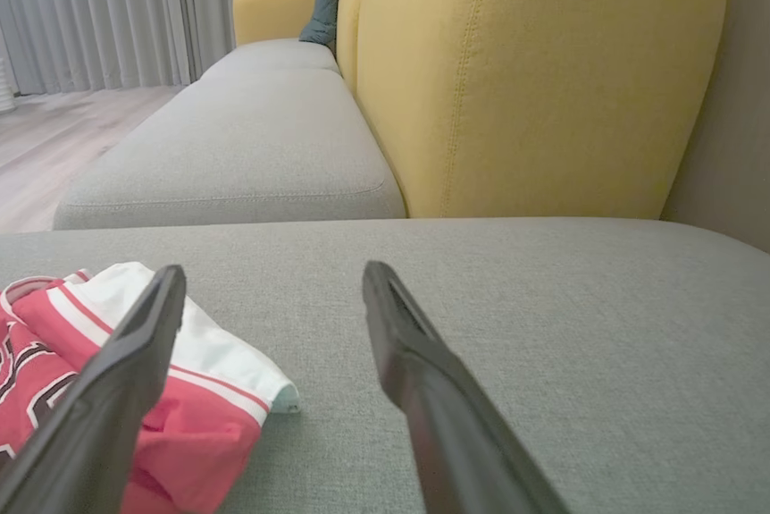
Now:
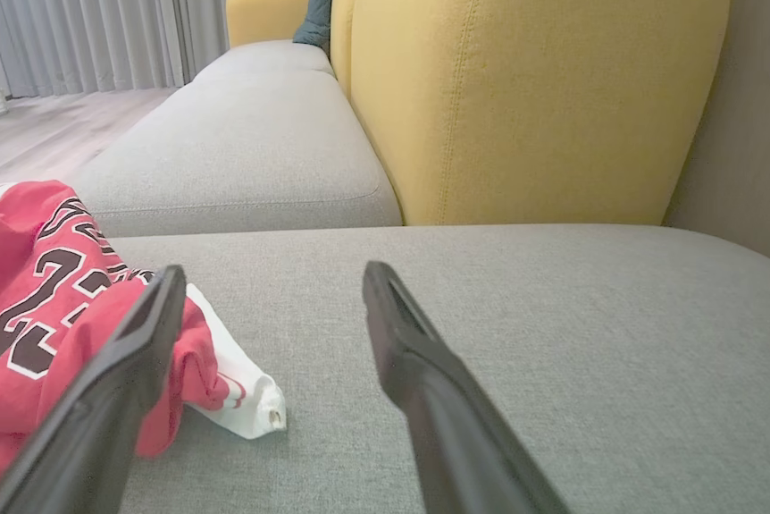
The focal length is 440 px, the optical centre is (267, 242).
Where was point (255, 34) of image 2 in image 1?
[261, 32]
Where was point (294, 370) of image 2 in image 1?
[303, 346]
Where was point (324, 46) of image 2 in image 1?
[330, 44]
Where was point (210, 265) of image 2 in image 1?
[222, 253]
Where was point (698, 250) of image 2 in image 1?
[691, 242]
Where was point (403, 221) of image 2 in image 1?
[407, 213]
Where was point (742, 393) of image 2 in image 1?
[725, 371]
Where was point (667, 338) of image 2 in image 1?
[656, 320]
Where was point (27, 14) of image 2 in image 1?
[35, 12]
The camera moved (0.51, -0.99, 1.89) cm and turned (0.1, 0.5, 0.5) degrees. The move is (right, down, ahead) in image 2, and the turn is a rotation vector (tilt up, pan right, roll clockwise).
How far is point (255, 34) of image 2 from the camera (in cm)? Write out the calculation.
Same point in image 1: (261, 32)
Lens distortion: small
Without the rotation = (261, 32) rotated by (-0.1, -0.5, -0.5) degrees = (255, 33)
Parallax in y = 33 - 34 = -1 px, too small to triangulate
Depth ≈ 265.8 cm
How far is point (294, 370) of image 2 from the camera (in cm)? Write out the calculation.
Same point in image 1: (303, 346)
Lens distortion: small
Without the rotation = (303, 346) rotated by (-0.1, -0.5, -0.5) degrees = (300, 346)
Parallax in y = 346 - 370 = -24 px
Pixels from centre = 346 - 242 = 104 px
Depth = (focal length · move down - pixels from centre · move ahead) / parallax = (440 · (-0.99) - 104 · 1.89) / (-24) = (-435.6 - 196.56) / (-24) = -632.16 / (-24) = 26.3 cm
